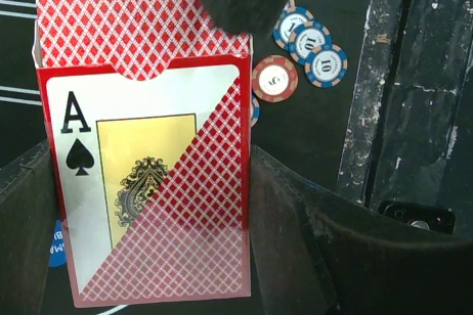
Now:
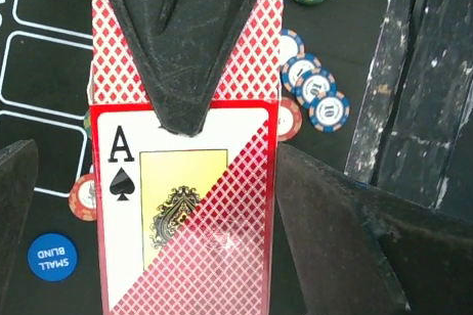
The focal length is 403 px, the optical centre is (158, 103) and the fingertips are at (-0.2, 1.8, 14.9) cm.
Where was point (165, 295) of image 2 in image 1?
[137, 274]
